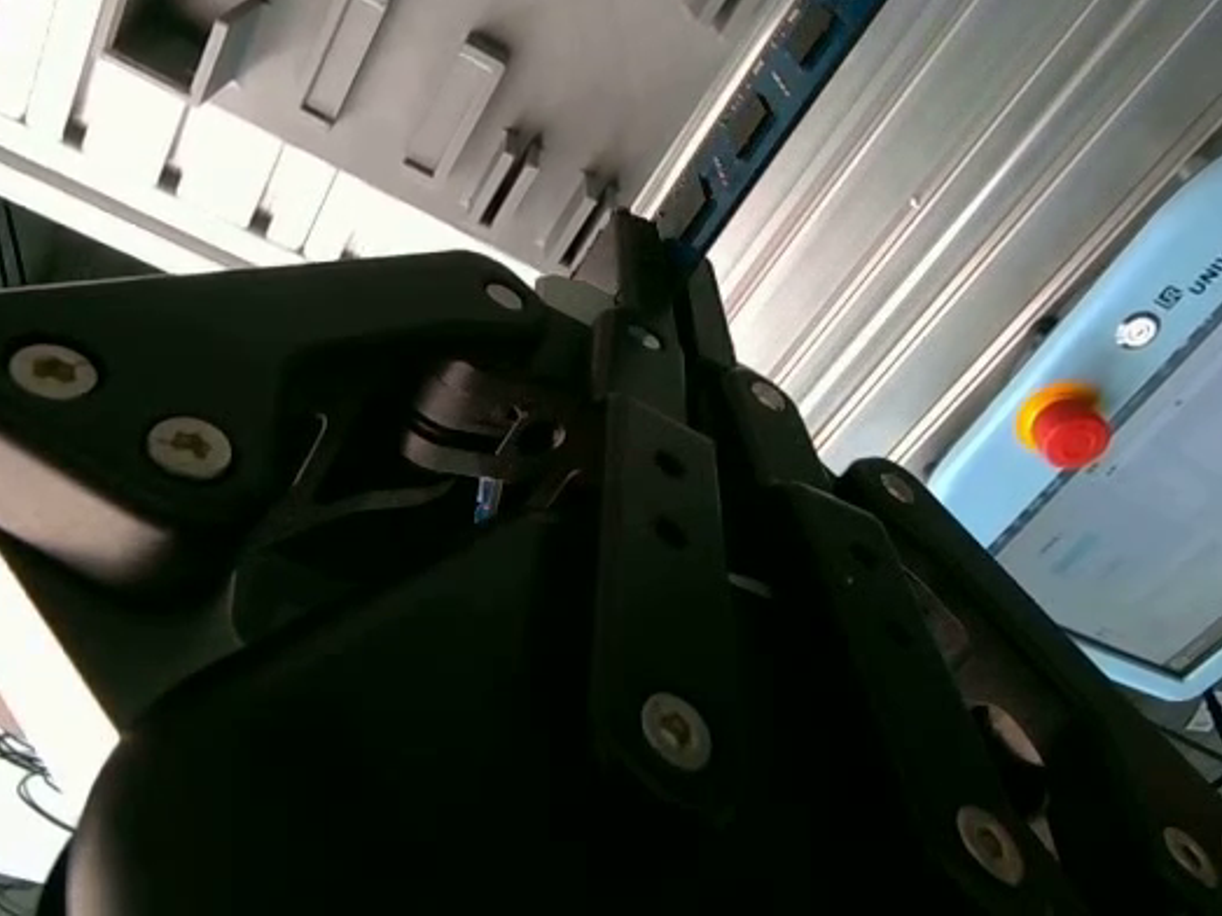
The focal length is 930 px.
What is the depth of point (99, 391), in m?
0.076
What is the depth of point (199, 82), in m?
0.317
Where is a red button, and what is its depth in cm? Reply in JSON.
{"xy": [1071, 435], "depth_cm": 38.5}
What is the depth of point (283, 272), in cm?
10.1
